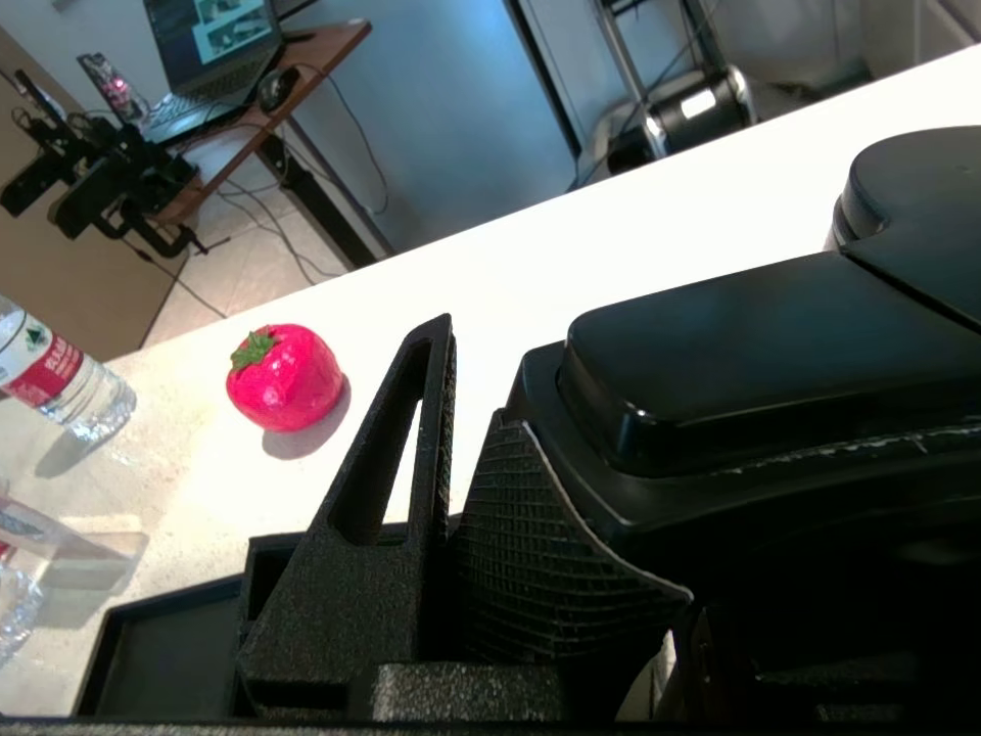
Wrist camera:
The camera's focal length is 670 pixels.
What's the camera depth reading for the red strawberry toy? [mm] Roughly 448 mm
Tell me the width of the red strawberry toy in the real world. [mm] Roughly 80 mm
